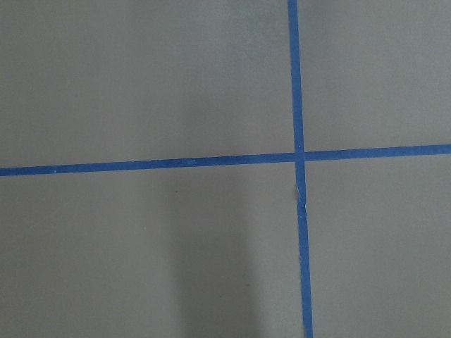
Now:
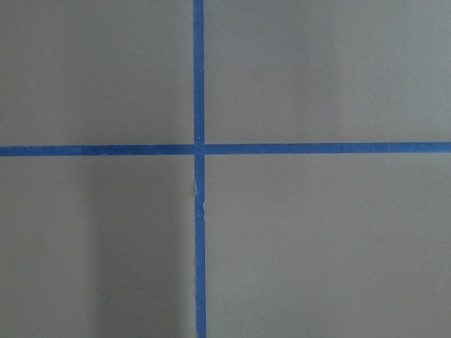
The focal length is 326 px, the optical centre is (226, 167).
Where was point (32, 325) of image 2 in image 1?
[153, 319]
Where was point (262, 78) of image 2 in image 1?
[355, 91]
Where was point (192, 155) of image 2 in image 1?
[293, 162]
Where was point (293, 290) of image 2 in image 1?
[395, 286]
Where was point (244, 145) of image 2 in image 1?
[341, 151]
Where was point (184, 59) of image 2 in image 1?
[284, 79]
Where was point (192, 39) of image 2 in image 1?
[290, 62]
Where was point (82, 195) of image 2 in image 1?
[197, 201]
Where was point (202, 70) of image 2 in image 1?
[300, 88]
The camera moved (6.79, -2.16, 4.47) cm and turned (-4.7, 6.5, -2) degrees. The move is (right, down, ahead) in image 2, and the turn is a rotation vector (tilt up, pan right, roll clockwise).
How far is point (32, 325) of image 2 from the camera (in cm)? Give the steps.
In image 1: (153, 319)
Lens distortion: small
Without the rotation = (153, 319) rotated by (4.7, -6.5, 2) degrees = (111, 289)
Shift in x = 111 - 32 = 79 px
Pixels from centre = 111 - 226 = -115 px
Depth = (focal length · move right - pixels from centre · move ahead) / shift = (326 · 6.79 - (-115) · 4.47) / 79 = (2213.54 - (-514.05)) / 79 = 2727.59 / 79 = 34.5 cm
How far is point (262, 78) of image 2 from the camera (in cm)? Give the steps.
In image 1: (355, 91)
Lens distortion: small
Without the rotation = (355, 91) rotated by (4.7, -6.5, 2) degrees = (319, 70)
Shift in x = 319 - 262 = 57 px
Pixels from centre = 319 - 226 = 93 px
Depth = (focal length · move right - pixels from centre · move ahead) / shift = (326 · 6.79 - 93 · 4.47) / 57 = (2213.54 - 415.71) / 57 = 1797.83 / 57 = 31.5 cm
